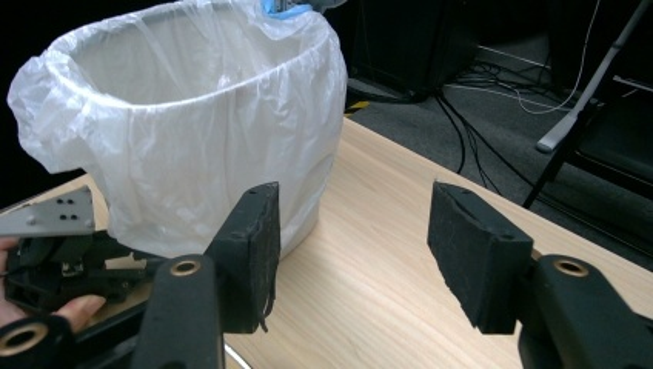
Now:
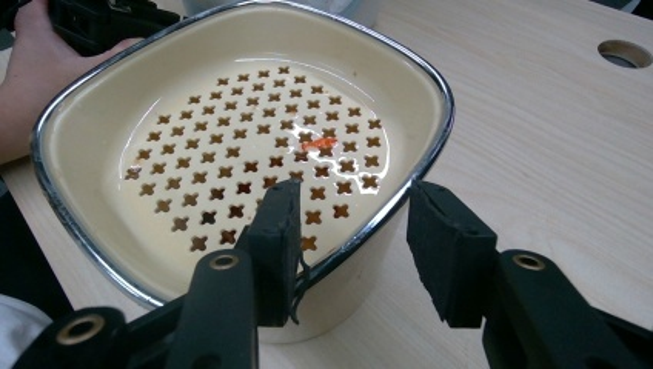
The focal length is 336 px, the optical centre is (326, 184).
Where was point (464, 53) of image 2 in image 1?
[391, 258]
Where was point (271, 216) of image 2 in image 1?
on the gripper
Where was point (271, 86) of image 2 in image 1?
out of view
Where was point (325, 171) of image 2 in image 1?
out of view
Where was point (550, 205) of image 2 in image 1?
out of view
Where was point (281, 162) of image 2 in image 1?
out of view
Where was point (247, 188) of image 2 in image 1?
out of view
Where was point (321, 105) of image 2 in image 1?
out of view
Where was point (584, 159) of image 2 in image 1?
out of view
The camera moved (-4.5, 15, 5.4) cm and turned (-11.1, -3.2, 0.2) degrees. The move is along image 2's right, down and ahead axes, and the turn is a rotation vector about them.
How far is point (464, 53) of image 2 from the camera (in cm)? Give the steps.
Match in image 1: (391, 258)
Lens distortion: small
Corrected for the turn = (391, 258) rotated by (11.1, 3.2, -0.2) degrees = (409, 192)
Shift in y = 192 − 53 = 139 px
Pixels from centre = 192 − 184 = 8 px
Depth = (focal length × move down − pixels from centre × move ahead) / shift = (336 × 15 − 8 × 5.4) / 139 = (5040 − 43.2) / 139 = 4996.8 / 139 = 35.9 cm
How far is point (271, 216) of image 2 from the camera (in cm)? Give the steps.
Match in image 1: it moves with the camera, so can't triangulate
Depth ≈ 7.9 cm
